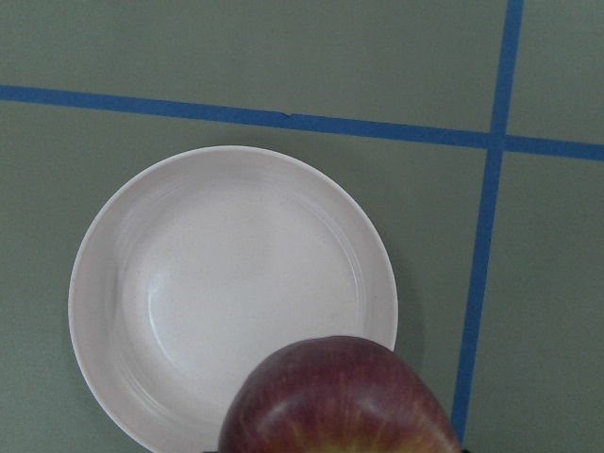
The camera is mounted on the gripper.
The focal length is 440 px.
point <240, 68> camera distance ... 28.3 cm
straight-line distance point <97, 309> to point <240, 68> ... 18.0 cm
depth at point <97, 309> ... 28.1 cm
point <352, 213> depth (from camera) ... 26.2 cm
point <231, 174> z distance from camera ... 27.3 cm
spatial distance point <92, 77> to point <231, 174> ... 11.7 cm
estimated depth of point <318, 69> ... 28.0 cm
